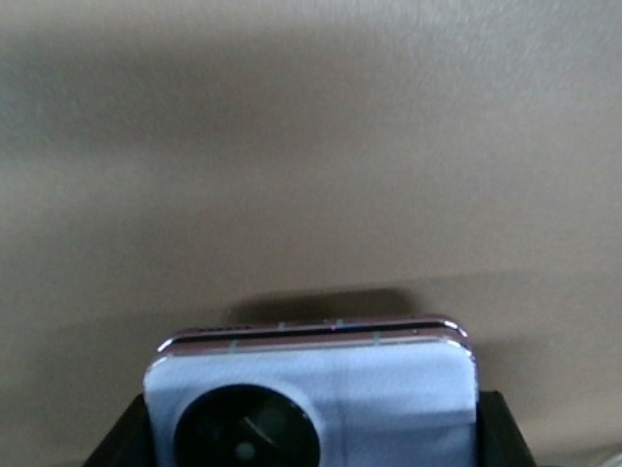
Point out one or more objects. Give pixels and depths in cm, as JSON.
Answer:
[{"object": "phone", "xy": [312, 412], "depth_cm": 13.8}]

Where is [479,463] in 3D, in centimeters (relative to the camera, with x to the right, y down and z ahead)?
(3.9, 5.3, 13.8)

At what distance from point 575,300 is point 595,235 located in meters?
0.02

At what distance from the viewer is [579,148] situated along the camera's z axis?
15.1cm

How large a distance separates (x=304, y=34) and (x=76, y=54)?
55mm

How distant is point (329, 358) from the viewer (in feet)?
0.45

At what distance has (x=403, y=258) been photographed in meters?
0.16

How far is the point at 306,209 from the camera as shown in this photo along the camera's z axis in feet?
0.51

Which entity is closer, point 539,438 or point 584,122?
point 584,122

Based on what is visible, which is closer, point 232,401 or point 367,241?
point 232,401

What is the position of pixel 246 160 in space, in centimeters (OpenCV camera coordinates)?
(-1.6, -1.9, 15.2)

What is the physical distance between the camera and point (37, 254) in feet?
0.52

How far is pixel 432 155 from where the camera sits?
15.1 centimetres

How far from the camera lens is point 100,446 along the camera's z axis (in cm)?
13.3

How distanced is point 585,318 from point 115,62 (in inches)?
5.61

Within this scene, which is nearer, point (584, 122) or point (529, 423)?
point (584, 122)

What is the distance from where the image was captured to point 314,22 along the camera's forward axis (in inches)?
5.59

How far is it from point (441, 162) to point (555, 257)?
0.04m
